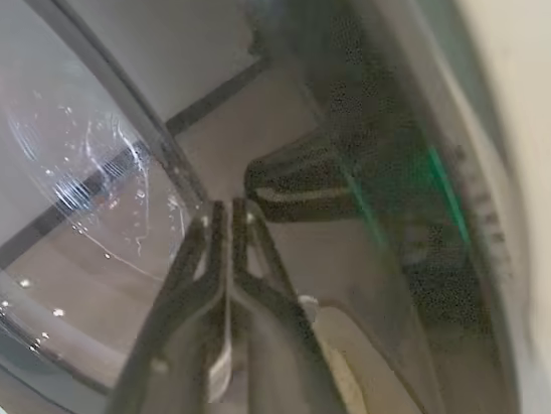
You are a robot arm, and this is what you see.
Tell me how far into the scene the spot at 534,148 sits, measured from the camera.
10.0 cm

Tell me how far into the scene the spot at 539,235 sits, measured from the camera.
11.2 cm

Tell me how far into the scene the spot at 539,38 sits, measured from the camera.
8.6 cm

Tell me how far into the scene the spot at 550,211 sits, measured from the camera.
10.7 cm

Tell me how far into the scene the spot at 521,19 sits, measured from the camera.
8.5 cm

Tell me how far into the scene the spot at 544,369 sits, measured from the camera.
13.9 cm

